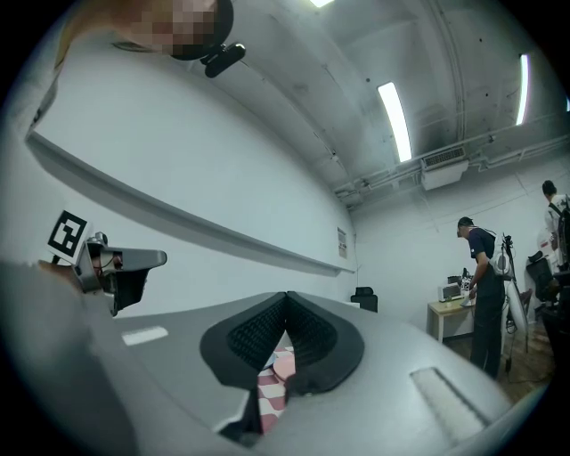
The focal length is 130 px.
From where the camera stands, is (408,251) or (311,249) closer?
(311,249)

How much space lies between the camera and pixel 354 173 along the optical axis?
2.442m

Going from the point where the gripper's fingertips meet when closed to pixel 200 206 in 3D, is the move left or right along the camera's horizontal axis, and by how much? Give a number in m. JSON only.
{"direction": "left", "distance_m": 0.586}

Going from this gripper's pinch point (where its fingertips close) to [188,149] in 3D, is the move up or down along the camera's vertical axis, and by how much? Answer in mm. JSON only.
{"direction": "up", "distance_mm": 635}

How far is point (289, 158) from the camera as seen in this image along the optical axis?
1.785 metres

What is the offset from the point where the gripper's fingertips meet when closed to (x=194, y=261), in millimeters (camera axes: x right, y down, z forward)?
(-647, 202, 694)

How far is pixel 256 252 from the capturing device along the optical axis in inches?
47.60

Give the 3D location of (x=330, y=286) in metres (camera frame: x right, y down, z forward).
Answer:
(0.687, 0.999, 2.003)

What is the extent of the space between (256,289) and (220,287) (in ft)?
1.108

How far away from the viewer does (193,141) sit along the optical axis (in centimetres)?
84.0

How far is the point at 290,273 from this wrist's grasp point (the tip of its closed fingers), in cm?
143.7

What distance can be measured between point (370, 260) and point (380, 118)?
2.604 metres

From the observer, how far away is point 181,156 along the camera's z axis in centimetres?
75.4

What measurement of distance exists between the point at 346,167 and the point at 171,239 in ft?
9.166

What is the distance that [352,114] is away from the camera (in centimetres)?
148.5

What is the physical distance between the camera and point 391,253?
87.72 inches

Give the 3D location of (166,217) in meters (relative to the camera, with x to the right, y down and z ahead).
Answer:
(-0.832, -0.049, 0.727)

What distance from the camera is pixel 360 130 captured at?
1.672m

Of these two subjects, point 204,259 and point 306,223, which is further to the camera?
point 306,223

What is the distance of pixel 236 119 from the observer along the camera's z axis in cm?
122.8

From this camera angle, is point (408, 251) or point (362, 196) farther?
point (362, 196)

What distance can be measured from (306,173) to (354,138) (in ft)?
3.275

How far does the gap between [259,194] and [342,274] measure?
204.8cm

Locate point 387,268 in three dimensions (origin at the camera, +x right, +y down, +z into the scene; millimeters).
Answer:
(1929, 849, 2177)

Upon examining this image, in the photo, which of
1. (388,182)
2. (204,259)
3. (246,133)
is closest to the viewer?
(204,259)

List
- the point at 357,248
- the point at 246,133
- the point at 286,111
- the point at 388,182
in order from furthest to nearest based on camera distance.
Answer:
the point at 357,248
the point at 388,182
the point at 286,111
the point at 246,133

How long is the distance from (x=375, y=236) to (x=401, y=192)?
3.739ft
